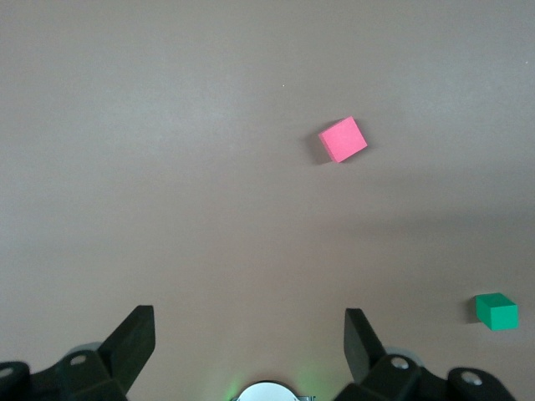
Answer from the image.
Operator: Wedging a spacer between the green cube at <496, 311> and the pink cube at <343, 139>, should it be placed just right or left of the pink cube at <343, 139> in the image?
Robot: right
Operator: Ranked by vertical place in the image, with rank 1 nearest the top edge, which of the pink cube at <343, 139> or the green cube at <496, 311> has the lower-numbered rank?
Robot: the pink cube
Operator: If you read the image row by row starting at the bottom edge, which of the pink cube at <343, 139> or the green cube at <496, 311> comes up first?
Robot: the green cube
